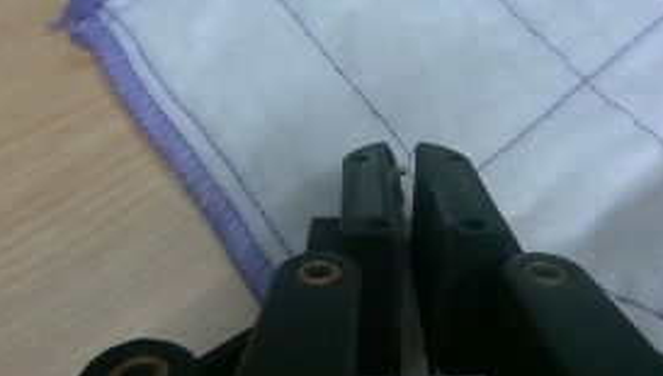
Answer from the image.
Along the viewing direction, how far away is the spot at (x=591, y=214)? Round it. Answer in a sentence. It's 0.10 metres away.
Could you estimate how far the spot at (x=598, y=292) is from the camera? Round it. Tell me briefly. Roughly 0.06 metres.
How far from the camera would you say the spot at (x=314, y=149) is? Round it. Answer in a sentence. It's 0.10 metres away.
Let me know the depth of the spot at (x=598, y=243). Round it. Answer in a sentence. Its depth is about 0.09 metres.
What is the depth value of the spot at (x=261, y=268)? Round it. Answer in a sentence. It's about 0.11 metres away.
